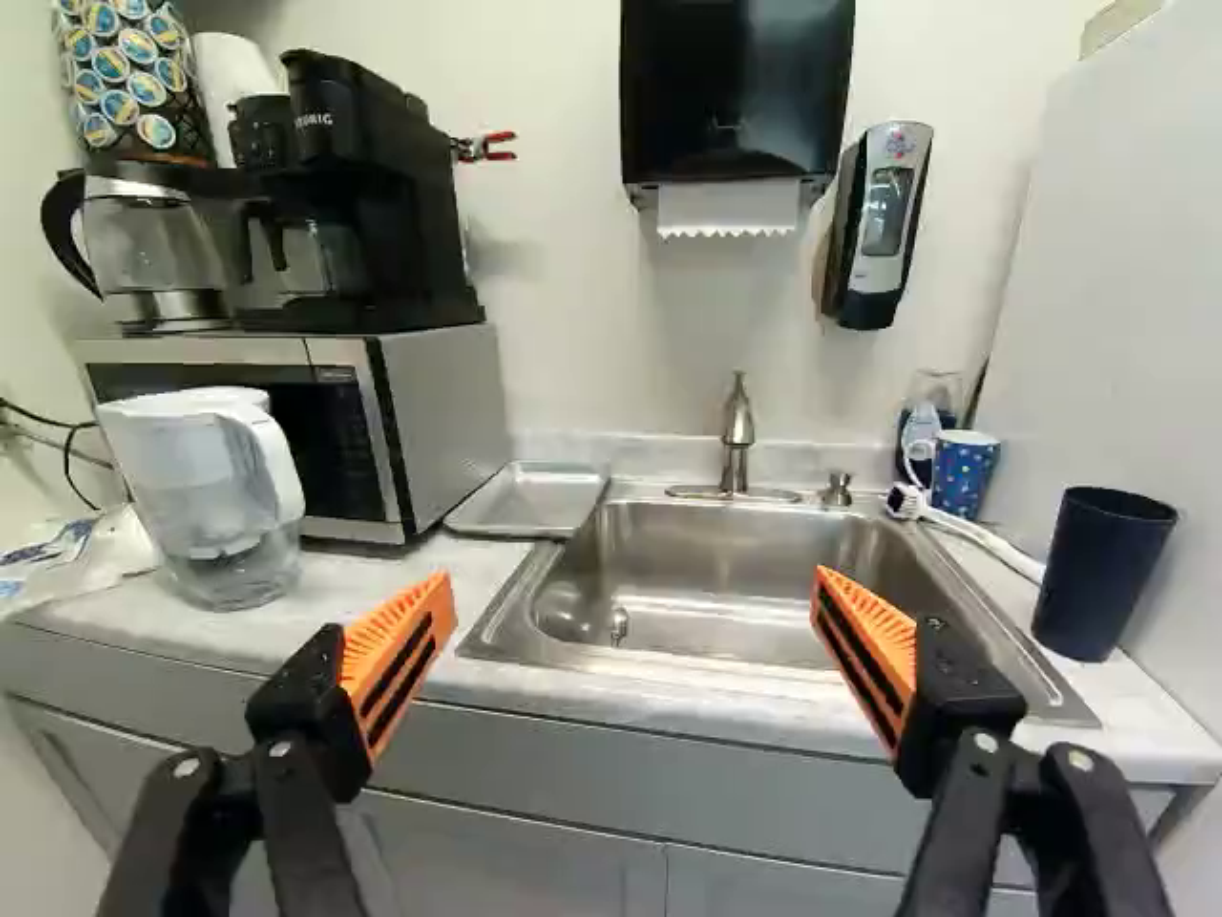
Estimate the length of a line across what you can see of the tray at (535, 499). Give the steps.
Real span ≈ 23.6 cm
Edge pixels: (466, 499), (598, 499)
Apparent span = 598 − 466 = 132 px
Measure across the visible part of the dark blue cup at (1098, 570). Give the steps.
Real span ≈ 18.2 cm
Edge pixels: (1070, 658), (1125, 491)
Apparent span = √((1125 − 1070)² + (658 − 491)²) = 176 px
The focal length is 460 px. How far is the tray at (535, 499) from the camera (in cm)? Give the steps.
Depth = focal length × real span ÷ apparent span = 460 × 23.6 ÷ 132 = 82.2 cm
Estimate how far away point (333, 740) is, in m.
0.11
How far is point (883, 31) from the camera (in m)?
0.67
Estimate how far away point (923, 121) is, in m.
0.71
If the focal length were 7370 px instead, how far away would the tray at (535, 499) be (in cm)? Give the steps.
Depth = focal length × real span ÷ apparent span = 7370 × 23.6 ÷ 132 = 1317.7 cm
